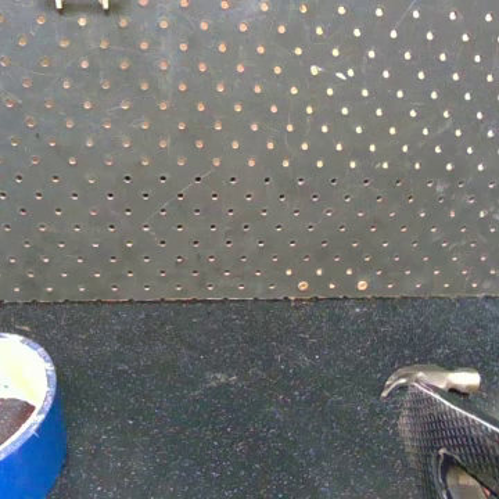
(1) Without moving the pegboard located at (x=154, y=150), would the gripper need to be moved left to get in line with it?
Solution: yes
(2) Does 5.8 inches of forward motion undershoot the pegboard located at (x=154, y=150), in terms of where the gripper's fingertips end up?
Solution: yes
